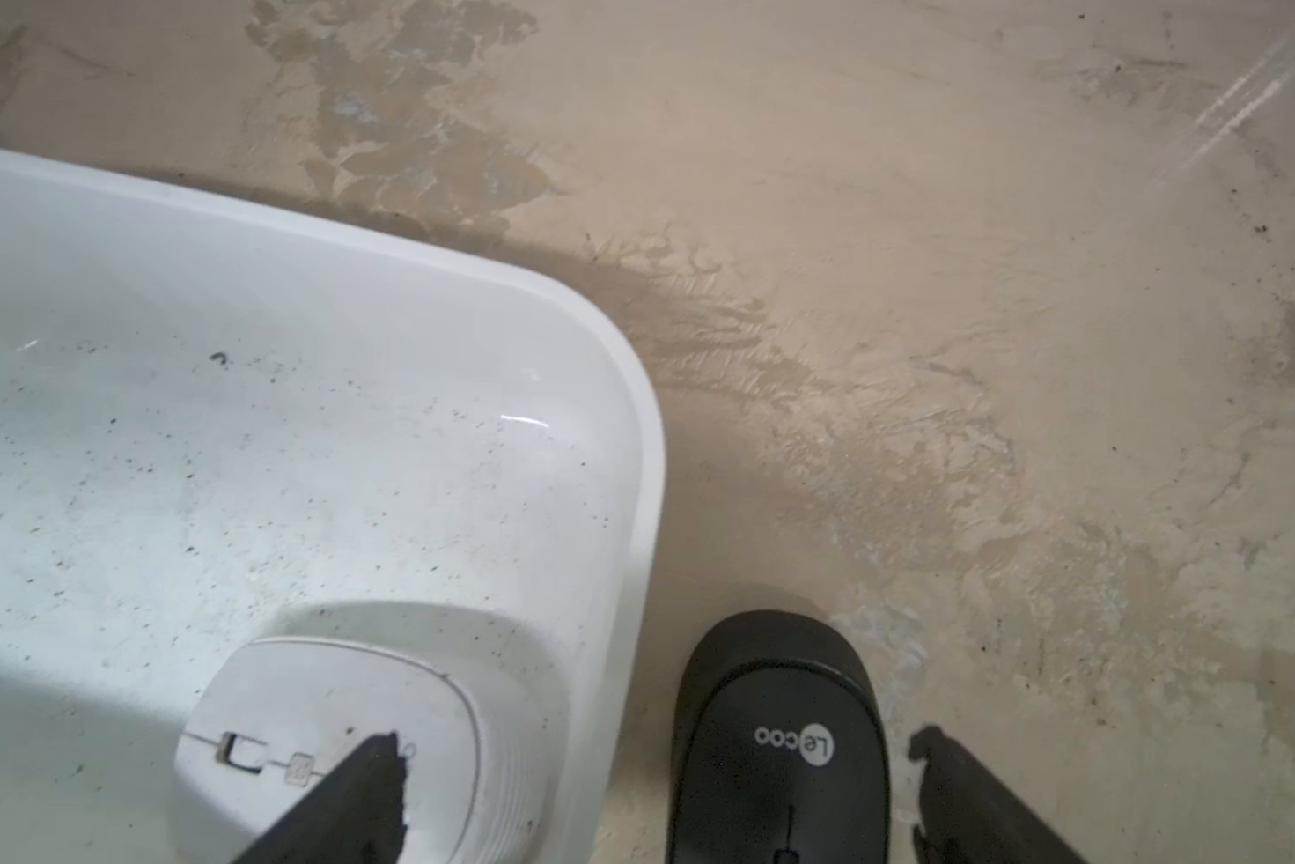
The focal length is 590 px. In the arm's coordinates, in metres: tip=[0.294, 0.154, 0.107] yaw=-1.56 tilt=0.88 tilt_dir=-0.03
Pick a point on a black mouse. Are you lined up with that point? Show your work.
Black mouse: at (779, 749)
Going straight down, the gripper lands at: (648, 750)
Gap right in the image ≈ 0.033 m
Gap up in the image ≈ 0.002 m
Image right, in the arm's axes = (cos(yaw), sin(yaw)) = (cos(-1.56), sin(-1.56)) = (0.011, -1.000)
Image up, in the arm's axes = (-sin(yaw), cos(yaw)) = (1.000, 0.011)
Move = gap right · image right + gap up · image up = 0.033 · (0.011, -1.000) + 0.002 · (1.000, 0.011) = (0.002, -0.033) m
New position = tip + move = (0.294, 0.154) + (0.002, -0.033) = (0.296, 0.121) m
Length of the move = √(0.002² + (-0.033)²) = 0.033 m
Lined up (within 0.02 m)? 0.033 ≥ 0.02, so no
